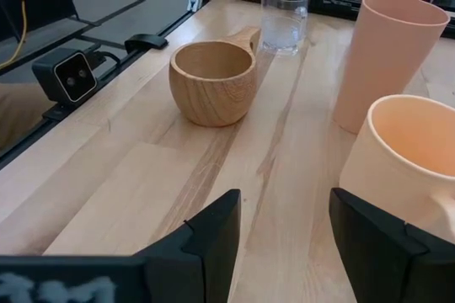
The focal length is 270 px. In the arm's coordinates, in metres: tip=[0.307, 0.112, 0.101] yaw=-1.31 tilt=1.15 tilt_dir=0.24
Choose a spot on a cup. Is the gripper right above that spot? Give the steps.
Cup: at (424, 155)
Spot straight below the gripper: (264, 294)
Gap right in the picture ≈ 0.132 m
Gap up in the picture ≈ 0.096 m
Picture right, in the arm's axes = (cos(yaw), sin(yaw)) = (cos(-1.31), sin(-1.31)) = (0.258, -0.966)
Picture up, in the arm's axes = (-sin(yaw), cos(yaw)) = (0.966, 0.258)
Move = gap right * picture right + gap up * picture up = 0.132 * (0.258, -0.966) + 0.096 * (0.966, 0.258) = (0.127, -0.103) m
Target = tip + move = (0.307, 0.112) + (0.127, -0.103) = (0.434, 0.009) m
Distance to move = sqrt(0.127^2 + (-0.103)^2) = 0.164 m
Lined up (within 0.02 m)? 0.164 >= 0.02, so no
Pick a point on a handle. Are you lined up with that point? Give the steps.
Handle: at (452, 225)
Spot straight below the gripper: (264, 294)
Gap right in the picture ≈ 0.100 m
Gap up in the picture ≈ 0.015 m
Picture right, in the arm's axes = (cos(yaw), sin(yaw)) = (cos(-1.31), sin(-1.31)) = (0.258, -0.966)
Picture up, in the arm's axes = (-sin(yaw), cos(yaw)) = (0.966, 0.258)
Move = gap right * picture right + gap up * picture up = 0.100 * (0.258, -0.966) + 0.015 * (0.966, 0.258) = (0.040, -0.093) m
Target = tip + move = (0.307, 0.112) + (0.040, -0.093) = (0.347, 0.019) m
Distance to move = sqrt(0.040^2 + (-0.093)^2) = 0.101 m
Lined up (within 0.02 m)? 0.101 >= 0.02, so no
